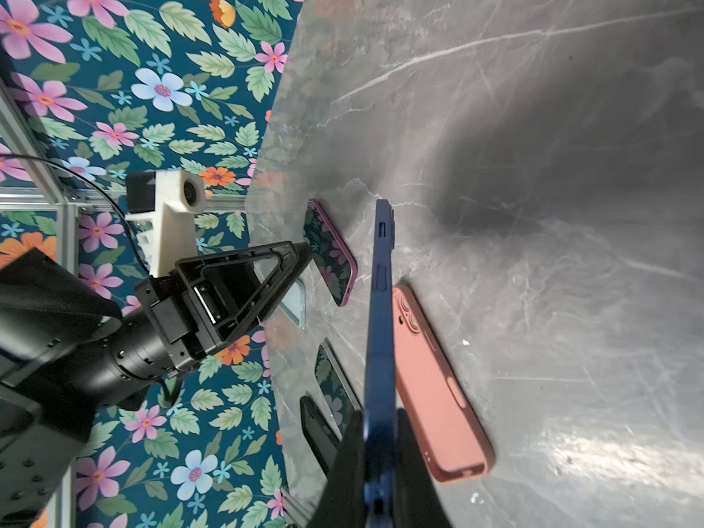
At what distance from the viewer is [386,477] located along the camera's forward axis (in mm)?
76

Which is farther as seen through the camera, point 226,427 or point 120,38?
point 226,427

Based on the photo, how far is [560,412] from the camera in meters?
0.17

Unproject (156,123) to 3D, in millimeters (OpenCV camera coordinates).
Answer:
(-395, -268, 630)

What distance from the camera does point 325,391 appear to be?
447mm

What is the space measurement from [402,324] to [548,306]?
14.0 cm

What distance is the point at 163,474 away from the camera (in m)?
0.71

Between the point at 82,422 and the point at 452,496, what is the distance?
0.961 feet

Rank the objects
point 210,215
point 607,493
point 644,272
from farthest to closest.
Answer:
point 210,215
point 607,493
point 644,272

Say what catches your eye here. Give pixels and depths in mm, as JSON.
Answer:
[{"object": "salmon-pink phone case", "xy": [438, 388], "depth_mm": 252}]

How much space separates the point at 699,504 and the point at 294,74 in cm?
57.6

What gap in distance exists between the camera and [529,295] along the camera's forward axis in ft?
0.58

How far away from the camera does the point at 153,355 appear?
9.00 inches

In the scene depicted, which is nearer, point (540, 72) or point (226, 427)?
point (540, 72)

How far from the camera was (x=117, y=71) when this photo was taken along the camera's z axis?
0.52 m

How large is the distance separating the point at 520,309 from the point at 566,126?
0.10 m

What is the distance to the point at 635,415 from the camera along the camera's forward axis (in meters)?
0.14

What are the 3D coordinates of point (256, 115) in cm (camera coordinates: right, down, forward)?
(-20.6, -30.5, 65.9)
